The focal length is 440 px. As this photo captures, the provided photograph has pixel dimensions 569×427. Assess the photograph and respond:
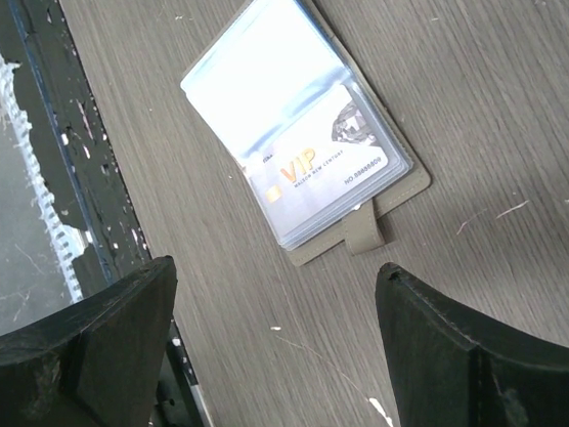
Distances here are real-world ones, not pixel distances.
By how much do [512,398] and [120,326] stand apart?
0.263 ft

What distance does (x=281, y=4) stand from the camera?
25.1 cm

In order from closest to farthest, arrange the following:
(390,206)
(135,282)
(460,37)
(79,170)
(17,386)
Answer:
(17,386) → (135,282) → (460,37) → (390,206) → (79,170)

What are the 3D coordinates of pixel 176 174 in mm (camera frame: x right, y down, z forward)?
(-83, -30, 342)

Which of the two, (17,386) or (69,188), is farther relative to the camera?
(69,188)

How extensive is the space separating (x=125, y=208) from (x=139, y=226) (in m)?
0.022

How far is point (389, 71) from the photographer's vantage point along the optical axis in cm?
24.6

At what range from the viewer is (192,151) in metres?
0.330

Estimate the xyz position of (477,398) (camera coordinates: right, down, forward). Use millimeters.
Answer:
(32, 31, 74)

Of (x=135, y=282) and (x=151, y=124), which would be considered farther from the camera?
(x=151, y=124)

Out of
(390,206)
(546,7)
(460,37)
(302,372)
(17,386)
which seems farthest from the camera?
(302,372)

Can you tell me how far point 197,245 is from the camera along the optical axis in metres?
0.340

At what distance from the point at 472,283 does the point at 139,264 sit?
10.47 inches

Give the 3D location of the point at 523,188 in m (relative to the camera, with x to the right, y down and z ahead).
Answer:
(0.118, -0.012, 0.218)

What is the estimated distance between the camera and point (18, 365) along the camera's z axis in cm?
6.4

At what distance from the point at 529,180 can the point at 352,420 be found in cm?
18.3

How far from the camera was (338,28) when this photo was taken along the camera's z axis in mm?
259

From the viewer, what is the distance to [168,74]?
1.094 ft

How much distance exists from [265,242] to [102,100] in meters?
0.197

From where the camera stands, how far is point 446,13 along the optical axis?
22.7cm

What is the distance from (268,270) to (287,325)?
39 millimetres

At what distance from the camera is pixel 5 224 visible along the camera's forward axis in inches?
19.00

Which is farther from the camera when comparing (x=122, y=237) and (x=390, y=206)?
(x=122, y=237)
